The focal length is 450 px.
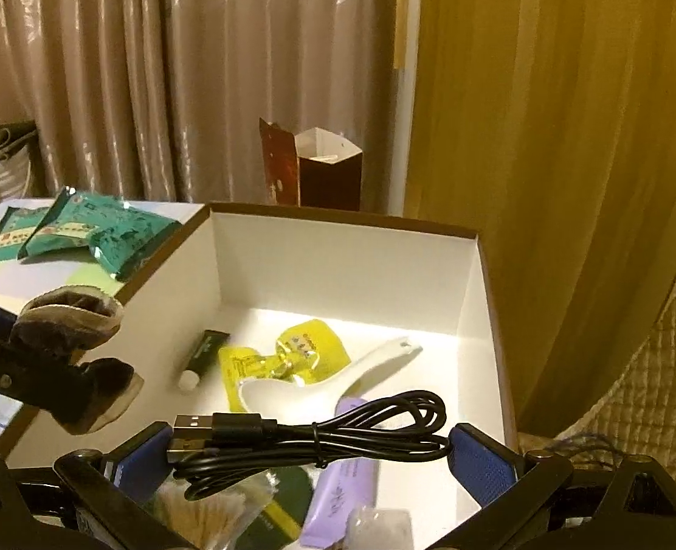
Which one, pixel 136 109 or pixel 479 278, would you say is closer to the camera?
pixel 479 278

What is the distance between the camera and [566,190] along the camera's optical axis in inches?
23.51

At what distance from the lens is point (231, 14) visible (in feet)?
4.15

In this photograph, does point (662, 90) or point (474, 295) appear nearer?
point (474, 295)

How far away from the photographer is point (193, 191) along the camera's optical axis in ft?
5.12

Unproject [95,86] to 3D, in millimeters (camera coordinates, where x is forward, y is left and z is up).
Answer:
(1369, 853, 701)

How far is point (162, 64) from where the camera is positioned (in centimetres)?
130.7

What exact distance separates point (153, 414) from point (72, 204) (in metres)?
0.43

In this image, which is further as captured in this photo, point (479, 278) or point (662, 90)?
point (662, 90)

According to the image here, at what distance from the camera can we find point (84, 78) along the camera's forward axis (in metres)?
1.33

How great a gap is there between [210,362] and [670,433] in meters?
0.61

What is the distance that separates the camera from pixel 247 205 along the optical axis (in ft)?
1.31

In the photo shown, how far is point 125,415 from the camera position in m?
0.29

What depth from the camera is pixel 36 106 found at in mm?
1421

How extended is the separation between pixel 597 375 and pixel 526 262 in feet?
1.01

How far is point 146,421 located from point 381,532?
21.5 centimetres

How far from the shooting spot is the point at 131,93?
1378mm

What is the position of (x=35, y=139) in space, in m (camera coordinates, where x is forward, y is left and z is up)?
(1.432, 1.157, 0.559)

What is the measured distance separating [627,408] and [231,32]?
145.4 centimetres

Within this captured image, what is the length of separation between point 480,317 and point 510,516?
0.27 metres

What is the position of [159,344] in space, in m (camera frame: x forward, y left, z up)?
(0.333, 0.139, -0.053)

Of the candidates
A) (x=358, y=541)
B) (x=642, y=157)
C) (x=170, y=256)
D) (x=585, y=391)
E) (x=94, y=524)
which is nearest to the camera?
(x=94, y=524)

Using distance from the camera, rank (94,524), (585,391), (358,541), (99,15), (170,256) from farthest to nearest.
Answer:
(99,15), (585,391), (170,256), (358,541), (94,524)
